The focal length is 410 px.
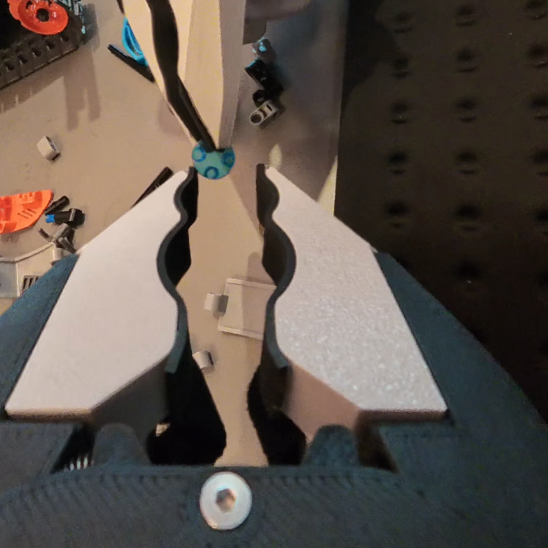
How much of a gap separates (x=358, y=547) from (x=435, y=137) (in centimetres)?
14.8

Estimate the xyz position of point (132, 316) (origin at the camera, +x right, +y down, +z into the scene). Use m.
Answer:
(-0.027, 0.007, 0.078)

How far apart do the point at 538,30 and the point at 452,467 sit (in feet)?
0.56

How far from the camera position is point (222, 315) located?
195mm

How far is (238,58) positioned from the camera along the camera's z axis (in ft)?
0.40

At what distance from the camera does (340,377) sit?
72 mm

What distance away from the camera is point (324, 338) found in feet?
0.26

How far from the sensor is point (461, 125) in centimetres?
16.0

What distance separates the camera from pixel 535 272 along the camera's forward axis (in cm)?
14.8

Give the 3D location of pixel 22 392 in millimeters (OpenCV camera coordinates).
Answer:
(-40, 18, 65)

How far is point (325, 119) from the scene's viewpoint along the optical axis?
0.20 metres

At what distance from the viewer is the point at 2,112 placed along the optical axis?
0.26m

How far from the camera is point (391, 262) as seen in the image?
9.6 cm

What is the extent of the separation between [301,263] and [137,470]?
0.05 m

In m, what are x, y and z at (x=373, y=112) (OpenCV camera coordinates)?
(0.041, -0.068, 0.169)
